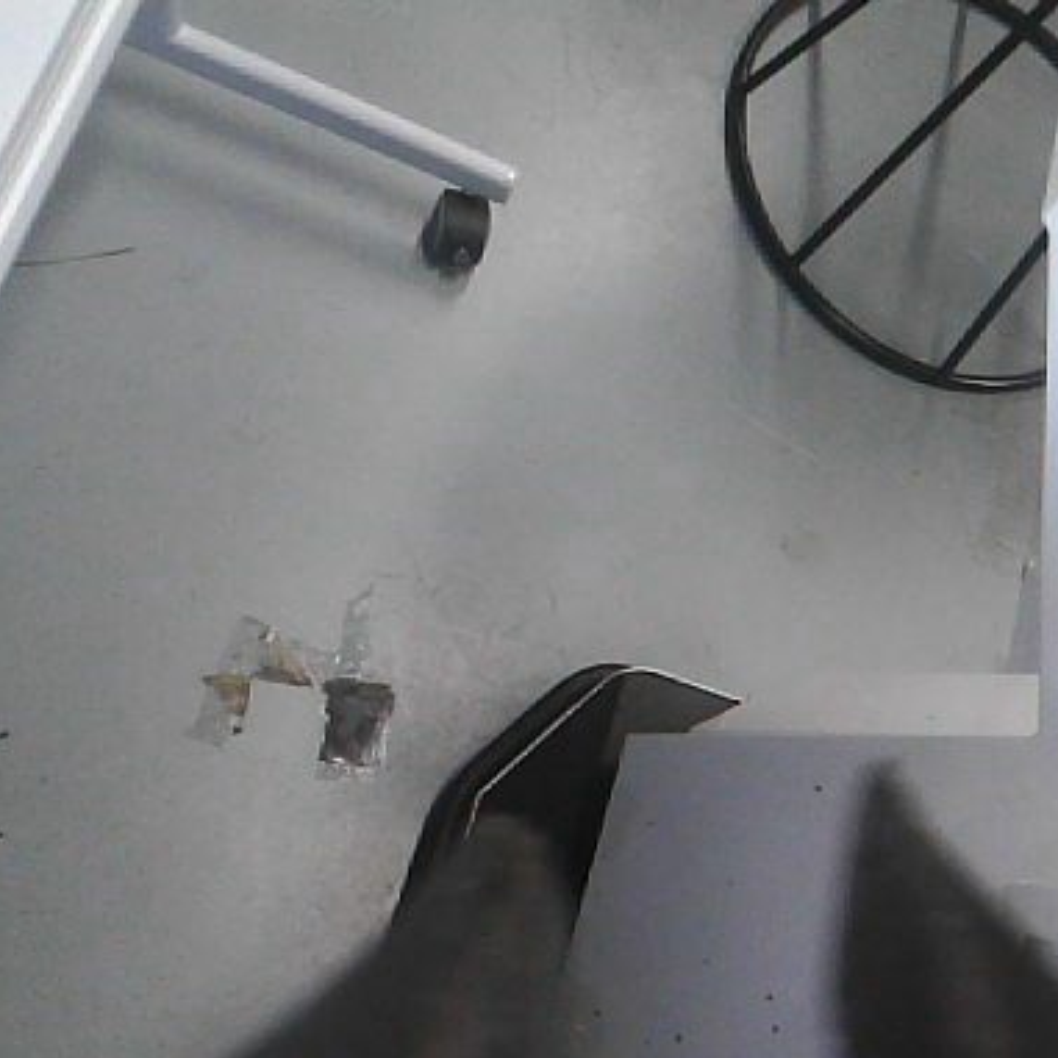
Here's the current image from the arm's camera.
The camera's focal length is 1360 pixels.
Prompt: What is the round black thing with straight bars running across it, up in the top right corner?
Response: It looks like the round metal base or foot ring of a stool or chair.

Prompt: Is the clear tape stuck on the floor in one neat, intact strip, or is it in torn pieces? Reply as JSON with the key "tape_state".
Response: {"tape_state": "torn pieces"}

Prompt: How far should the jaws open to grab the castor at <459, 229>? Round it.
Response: 5 centimetres

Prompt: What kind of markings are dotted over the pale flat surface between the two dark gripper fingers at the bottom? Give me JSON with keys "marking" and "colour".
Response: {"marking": "small scattered specks", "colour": "black"}

